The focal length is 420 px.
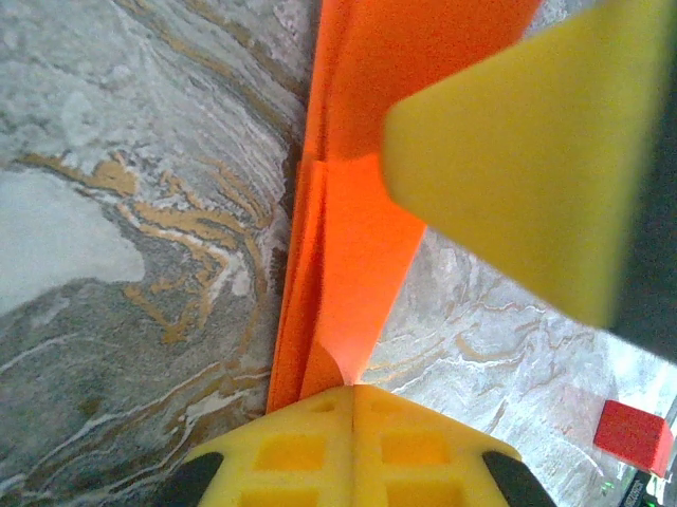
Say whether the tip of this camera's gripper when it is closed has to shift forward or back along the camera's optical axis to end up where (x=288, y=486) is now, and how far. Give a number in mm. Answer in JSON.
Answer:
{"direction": "back", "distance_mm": 36}

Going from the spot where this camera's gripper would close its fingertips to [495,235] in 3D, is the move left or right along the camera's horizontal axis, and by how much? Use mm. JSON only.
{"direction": "right", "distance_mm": 18}

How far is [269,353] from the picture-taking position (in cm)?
7.9

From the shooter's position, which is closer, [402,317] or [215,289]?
[215,289]

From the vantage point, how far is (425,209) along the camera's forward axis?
0.062 m

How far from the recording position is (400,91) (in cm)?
8.6

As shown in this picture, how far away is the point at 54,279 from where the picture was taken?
0.178 ft

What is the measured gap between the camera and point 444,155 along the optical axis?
57 millimetres

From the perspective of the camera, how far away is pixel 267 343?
0.258 feet

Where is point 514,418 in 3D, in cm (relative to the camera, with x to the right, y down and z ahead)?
(6.8, 6.6, 16.4)

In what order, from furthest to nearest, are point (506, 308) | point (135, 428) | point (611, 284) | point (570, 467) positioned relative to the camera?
point (570, 467)
point (506, 308)
point (135, 428)
point (611, 284)

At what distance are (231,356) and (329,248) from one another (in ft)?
0.089

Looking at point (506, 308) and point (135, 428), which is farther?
point (506, 308)

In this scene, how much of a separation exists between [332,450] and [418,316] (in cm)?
5.3

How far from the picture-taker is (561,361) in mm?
190

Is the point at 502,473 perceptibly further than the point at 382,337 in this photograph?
No

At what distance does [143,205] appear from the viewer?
2.37 inches

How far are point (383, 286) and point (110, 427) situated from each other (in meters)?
0.058

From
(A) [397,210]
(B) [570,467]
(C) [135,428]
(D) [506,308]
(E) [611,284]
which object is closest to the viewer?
(E) [611,284]

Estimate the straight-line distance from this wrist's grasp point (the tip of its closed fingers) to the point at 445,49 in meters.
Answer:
0.084

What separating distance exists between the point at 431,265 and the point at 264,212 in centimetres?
5.3

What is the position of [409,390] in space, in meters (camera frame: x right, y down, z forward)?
(0.018, 0.037, 0.113)

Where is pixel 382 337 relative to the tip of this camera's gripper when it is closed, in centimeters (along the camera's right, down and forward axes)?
(0.8, -1.5, 0.9)

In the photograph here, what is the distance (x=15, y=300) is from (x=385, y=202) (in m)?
0.065

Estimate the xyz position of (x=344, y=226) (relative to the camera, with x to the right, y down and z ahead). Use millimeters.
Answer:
(0, -6, 84)

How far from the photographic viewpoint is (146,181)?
60 millimetres
